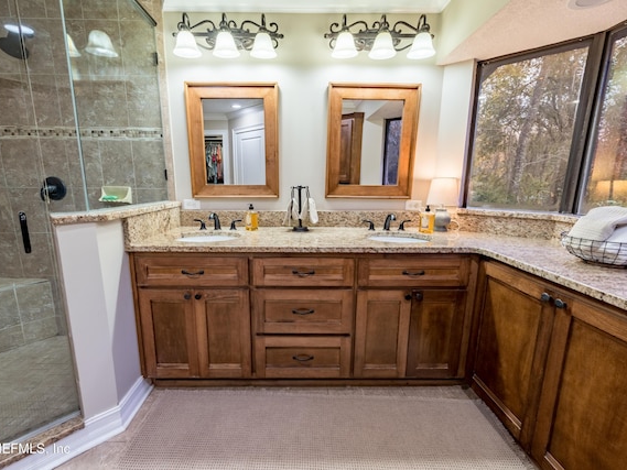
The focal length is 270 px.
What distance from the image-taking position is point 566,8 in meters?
1.39

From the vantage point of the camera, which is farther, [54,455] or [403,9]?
[403,9]

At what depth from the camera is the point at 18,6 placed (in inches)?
65.5

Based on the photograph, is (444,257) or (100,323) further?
(444,257)

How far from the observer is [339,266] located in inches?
60.2

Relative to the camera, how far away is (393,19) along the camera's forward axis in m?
1.92

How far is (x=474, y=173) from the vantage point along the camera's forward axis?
2.09 meters

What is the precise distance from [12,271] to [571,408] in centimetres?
329

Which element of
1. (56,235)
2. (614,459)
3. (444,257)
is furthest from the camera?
(444,257)

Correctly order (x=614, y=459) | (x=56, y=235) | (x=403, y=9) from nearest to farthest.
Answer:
1. (x=614, y=459)
2. (x=56, y=235)
3. (x=403, y=9)

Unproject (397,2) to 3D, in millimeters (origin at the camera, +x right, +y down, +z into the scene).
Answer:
(548, -1542, 1854)

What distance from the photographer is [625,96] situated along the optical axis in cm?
159

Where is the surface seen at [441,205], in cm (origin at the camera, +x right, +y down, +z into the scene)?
(91, -21, 202)

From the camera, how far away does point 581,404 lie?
1.03m

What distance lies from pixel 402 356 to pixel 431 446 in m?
0.42

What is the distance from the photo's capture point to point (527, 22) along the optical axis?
151 centimetres

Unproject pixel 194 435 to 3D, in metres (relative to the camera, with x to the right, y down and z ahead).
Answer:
(-0.60, 1.00, 1.34)

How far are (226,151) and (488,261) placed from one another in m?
1.81

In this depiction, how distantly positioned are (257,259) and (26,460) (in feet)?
4.27

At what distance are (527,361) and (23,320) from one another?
306 cm

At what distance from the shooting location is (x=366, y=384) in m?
1.71

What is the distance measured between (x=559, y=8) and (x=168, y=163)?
2.40m
